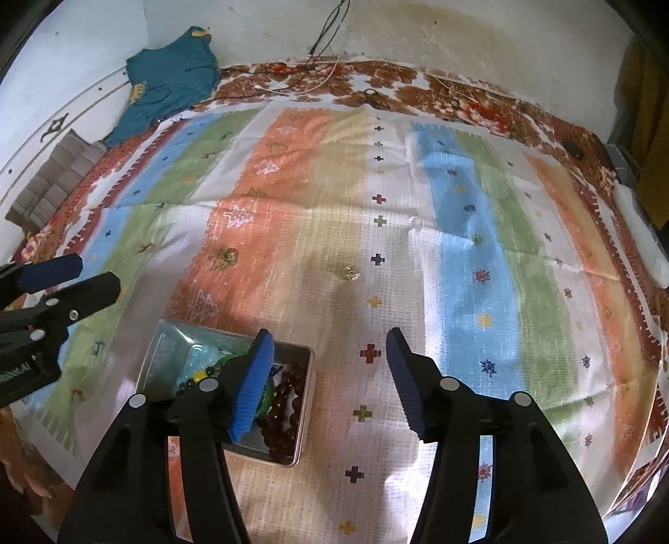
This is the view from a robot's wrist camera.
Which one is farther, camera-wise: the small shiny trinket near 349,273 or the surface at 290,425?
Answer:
The small shiny trinket near 349,273
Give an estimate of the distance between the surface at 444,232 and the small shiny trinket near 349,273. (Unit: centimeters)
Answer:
13.9 cm
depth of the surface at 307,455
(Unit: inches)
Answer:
7.0 in
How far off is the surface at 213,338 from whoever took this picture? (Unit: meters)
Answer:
0.202 m
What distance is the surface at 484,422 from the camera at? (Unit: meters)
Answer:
0.059 m
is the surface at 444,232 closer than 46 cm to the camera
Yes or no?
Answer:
Yes
